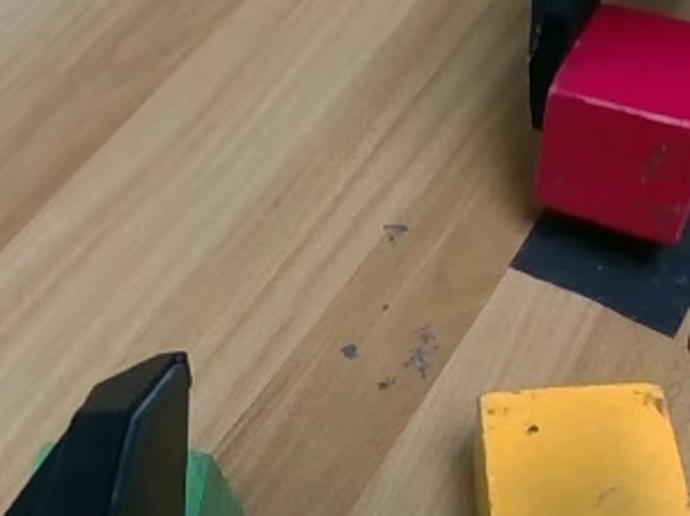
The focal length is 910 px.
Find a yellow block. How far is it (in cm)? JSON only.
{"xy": [578, 473], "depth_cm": 18.9}
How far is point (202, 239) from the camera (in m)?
0.272
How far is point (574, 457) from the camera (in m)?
0.191
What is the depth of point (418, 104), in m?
0.295
